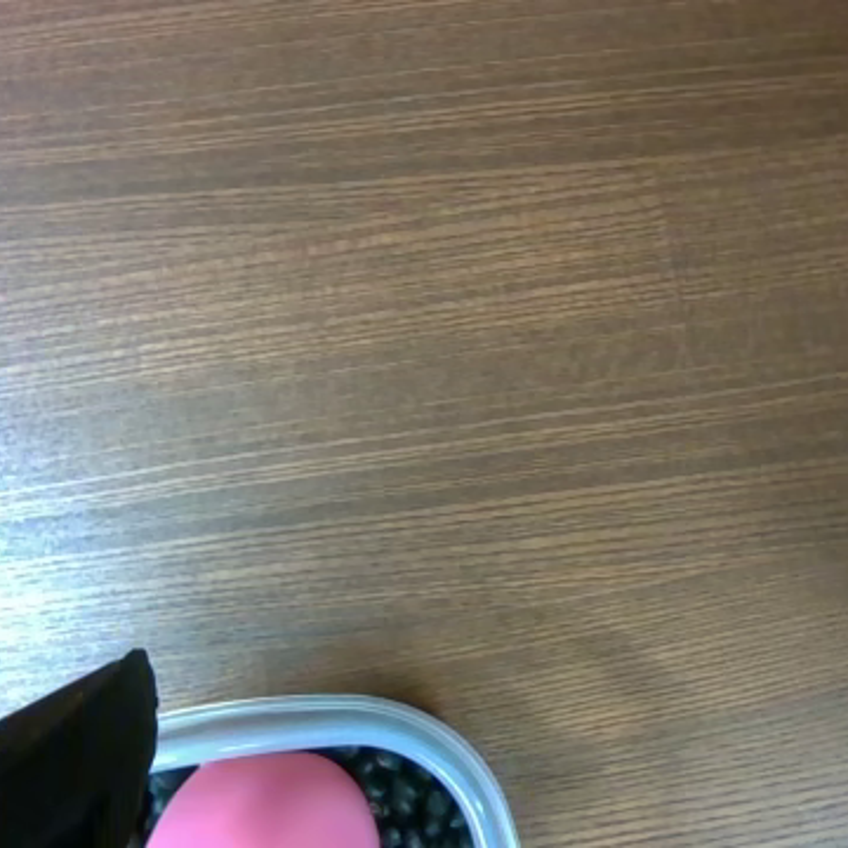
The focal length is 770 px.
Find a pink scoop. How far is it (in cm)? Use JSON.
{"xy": [276, 799], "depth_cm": 20.2}
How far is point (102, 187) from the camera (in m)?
0.278
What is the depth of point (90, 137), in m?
0.279
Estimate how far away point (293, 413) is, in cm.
27.3
